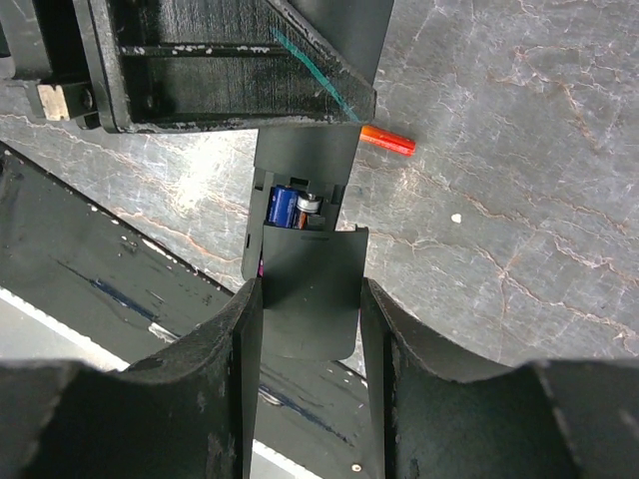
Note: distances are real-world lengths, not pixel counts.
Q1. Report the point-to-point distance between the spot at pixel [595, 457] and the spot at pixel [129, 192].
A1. It comes to 32cm.

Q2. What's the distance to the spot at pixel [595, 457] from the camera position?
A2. I'd estimate 3cm.

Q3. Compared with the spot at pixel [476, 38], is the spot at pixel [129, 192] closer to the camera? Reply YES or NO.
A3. NO

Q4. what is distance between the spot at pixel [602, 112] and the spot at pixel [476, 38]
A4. I get 9cm.

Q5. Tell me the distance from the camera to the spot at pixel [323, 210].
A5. Depth: 16cm.

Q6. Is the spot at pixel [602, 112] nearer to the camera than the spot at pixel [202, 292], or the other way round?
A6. The spot at pixel [602, 112], I think.

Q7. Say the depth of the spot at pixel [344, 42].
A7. It's roughly 13cm from the lens.

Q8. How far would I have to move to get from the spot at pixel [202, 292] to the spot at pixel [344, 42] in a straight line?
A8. I get 24cm.

